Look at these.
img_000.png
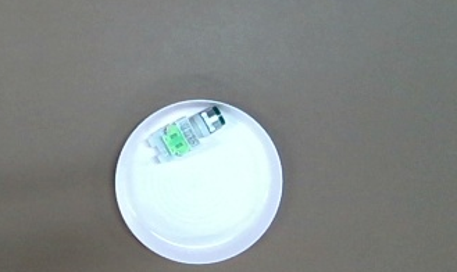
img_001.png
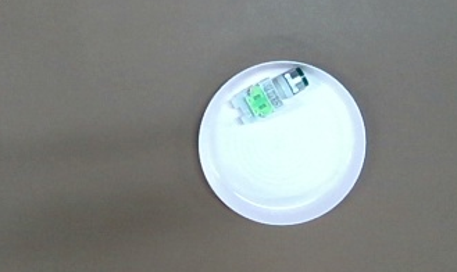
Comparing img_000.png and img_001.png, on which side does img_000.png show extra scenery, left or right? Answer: right
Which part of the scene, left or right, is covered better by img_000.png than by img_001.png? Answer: right
